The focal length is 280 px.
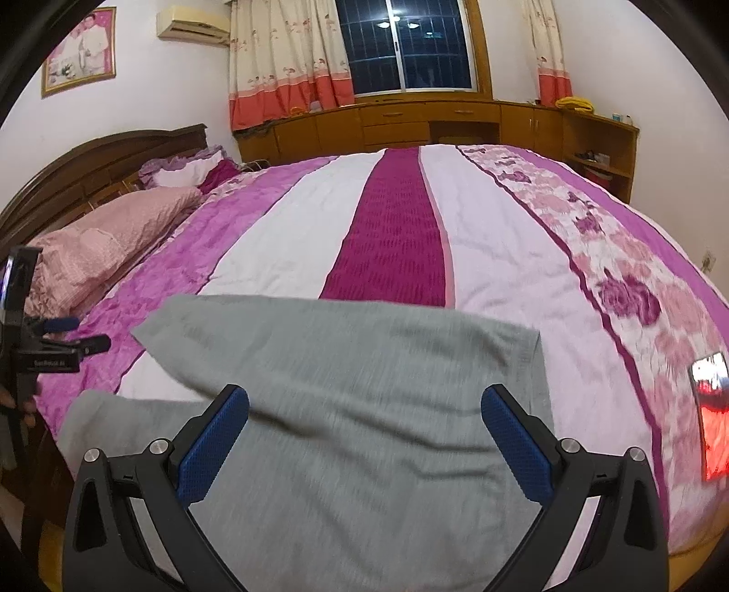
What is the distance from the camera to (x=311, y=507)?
0.176 m

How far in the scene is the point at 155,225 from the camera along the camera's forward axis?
2.475 ft

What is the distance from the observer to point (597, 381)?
20.2cm

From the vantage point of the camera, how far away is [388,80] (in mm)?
2064

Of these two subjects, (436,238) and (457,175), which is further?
(457,175)

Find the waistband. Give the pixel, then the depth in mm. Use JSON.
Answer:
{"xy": [533, 364], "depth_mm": 232}

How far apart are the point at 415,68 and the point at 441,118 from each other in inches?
33.05

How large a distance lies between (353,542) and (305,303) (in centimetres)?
29.9

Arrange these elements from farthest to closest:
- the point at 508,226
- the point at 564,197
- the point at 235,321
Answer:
the point at 564,197, the point at 508,226, the point at 235,321

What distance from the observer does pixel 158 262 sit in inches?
25.48

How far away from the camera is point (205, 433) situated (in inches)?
2.79

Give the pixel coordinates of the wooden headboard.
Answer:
(91, 160)

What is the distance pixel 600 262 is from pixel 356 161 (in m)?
1.103

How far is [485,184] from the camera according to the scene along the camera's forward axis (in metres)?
0.662

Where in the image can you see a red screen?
(711, 410)

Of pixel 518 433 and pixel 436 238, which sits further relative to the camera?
pixel 436 238

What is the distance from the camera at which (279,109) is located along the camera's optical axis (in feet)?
6.556

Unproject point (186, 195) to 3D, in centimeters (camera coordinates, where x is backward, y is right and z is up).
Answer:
(-89.6, -71.2, 43.9)

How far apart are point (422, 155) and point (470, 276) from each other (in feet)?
3.148

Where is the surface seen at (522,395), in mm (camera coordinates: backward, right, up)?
(-215, 143, -81)
